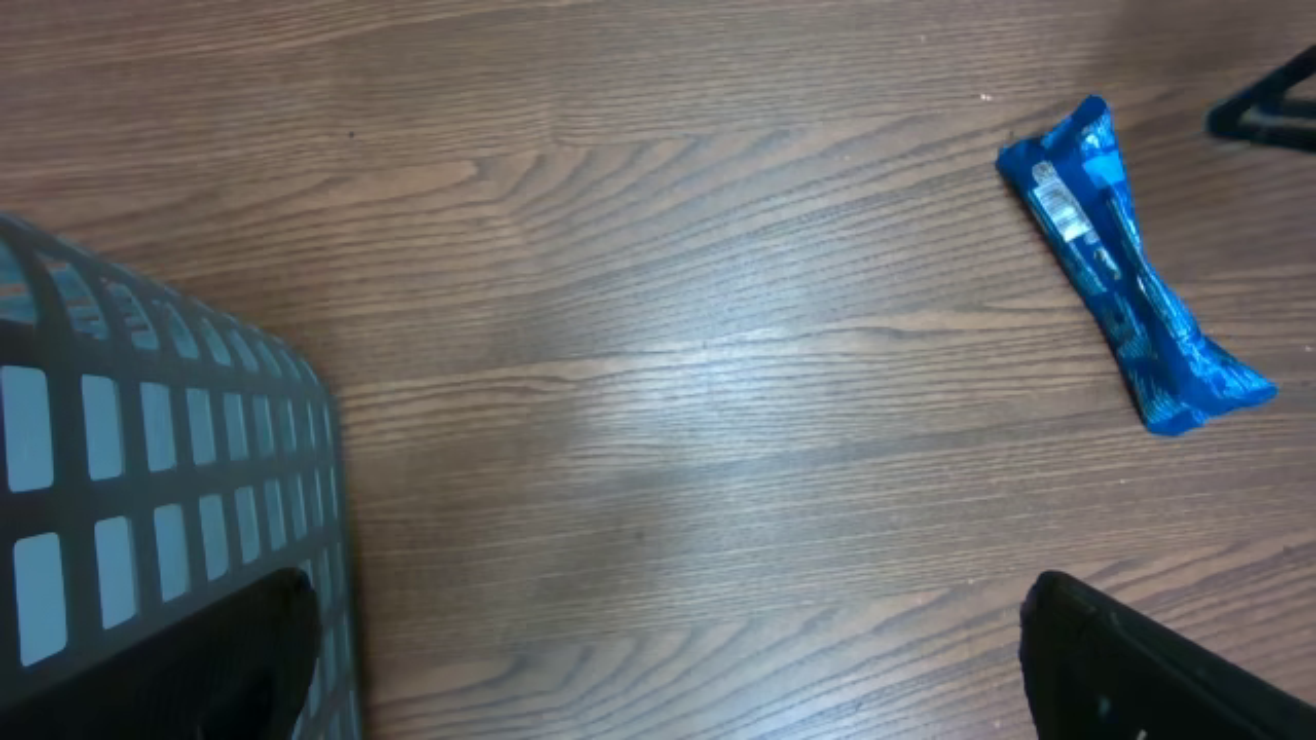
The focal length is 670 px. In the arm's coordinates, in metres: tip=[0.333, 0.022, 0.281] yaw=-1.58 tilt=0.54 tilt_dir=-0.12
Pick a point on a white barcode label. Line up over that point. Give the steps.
White barcode label: at (1053, 196)
Going straight down, the gripper lands at: (627, 470)
Offset right in the image: about 0.247 m
Offset up in the image: about 0.162 m
Image right, in the arm's axes = (cos(yaw), sin(yaw)) = (cos(-1.58), sin(-1.58)) = (-0.009, -1.000)
Image up, in the arm's axes = (-sin(yaw), cos(yaw)) = (1.000, -0.009)
Move = offset right * image right + offset up * image up = 0.247 * (-0.009, -1.000) + 0.162 * (1.000, -0.009) = (0.160, -0.248) m
Target = tip + move = (0.333, 0.022) + (0.160, -0.248) = (0.493, -0.226) m
Length of the move = sqrt(0.160^2 + (-0.248)^2) = 0.295 m
Lined up to begin with (within 0.02 m)? 0.295 >= 0.02, so no
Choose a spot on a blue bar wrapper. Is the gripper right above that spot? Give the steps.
Blue bar wrapper: at (1189, 383)
Going straight down, the gripper lands at: (627, 470)
Offset right in the image: about 0.317 m
Offset up in the image: about 0.052 m
Image right, in the arm's axes = (cos(yaw), sin(yaw)) = (cos(-1.58), sin(-1.58)) = (-0.009, -1.000)
Image up, in the arm's axes = (-sin(yaw), cos(yaw)) = (1.000, -0.009)
Move = offset right * image right + offset up * image up = 0.317 * (-0.009, -1.000) + 0.052 * (1.000, -0.009) = (0.049, -0.317) m
Target = tip + move = (0.333, 0.022) + (0.049, -0.317) = (0.382, -0.295) m
Length of the move = sqrt(0.049^2 + (-0.317)^2) = 0.321 m
Lined up (within 0.02 m)? 0.321 >= 0.02, so no
